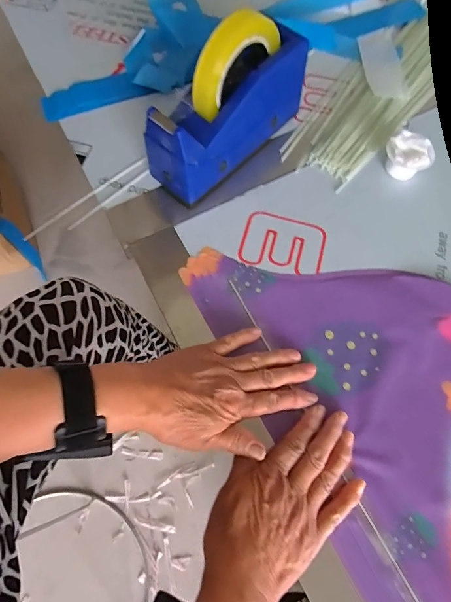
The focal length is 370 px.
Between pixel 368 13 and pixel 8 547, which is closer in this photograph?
pixel 8 547

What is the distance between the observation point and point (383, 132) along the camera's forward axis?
1.529 ft

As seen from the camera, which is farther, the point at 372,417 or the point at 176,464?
the point at 176,464

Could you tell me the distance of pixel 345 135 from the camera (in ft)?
1.513

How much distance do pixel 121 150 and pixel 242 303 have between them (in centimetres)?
25.3

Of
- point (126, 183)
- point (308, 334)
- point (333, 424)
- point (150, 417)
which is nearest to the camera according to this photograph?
point (150, 417)

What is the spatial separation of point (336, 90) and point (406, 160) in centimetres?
16.0

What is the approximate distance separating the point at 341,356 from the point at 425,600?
0.664ft

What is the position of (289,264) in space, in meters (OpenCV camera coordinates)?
(0.071, -0.040, 0.407)

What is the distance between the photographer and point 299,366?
35.6 cm

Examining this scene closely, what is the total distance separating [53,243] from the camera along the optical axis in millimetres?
928

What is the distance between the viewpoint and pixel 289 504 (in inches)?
11.66

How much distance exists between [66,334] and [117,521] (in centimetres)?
53.6

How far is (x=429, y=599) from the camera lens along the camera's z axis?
0.292 metres

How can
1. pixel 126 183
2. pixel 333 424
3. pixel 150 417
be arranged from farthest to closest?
pixel 126 183
pixel 333 424
pixel 150 417

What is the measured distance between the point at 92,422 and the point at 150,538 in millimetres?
565

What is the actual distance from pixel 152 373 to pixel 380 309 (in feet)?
0.801

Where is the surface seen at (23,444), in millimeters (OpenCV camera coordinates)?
(-137, 97, 248)

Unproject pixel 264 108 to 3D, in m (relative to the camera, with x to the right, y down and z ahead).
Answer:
(0.044, -0.219, 0.419)

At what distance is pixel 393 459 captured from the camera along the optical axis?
334mm

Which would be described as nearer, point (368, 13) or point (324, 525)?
point (324, 525)

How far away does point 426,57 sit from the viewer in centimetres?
51.4

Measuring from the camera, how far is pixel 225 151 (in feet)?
1.340
